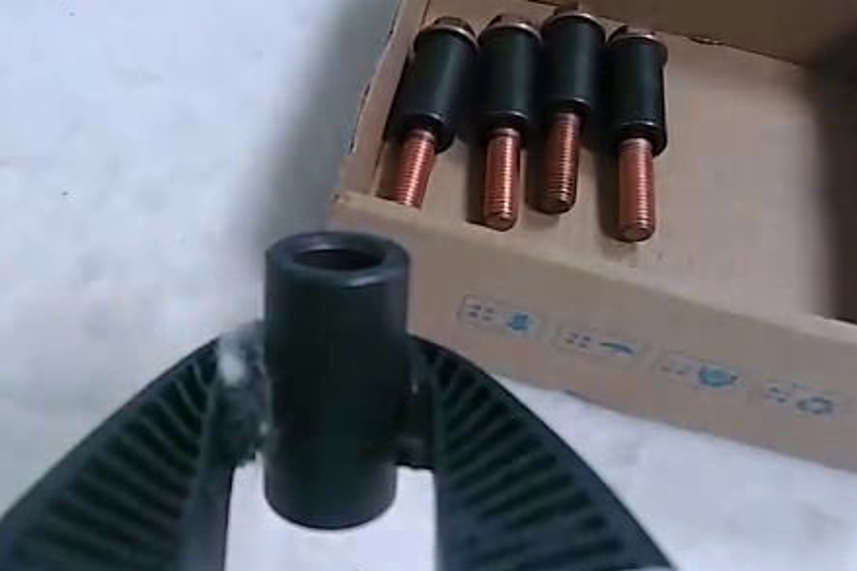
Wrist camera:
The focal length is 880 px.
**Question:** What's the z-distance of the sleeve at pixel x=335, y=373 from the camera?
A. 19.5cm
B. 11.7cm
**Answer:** B

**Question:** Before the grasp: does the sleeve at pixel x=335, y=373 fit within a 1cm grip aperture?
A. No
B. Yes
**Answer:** A

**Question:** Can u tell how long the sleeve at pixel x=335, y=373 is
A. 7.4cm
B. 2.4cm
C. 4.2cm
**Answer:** C

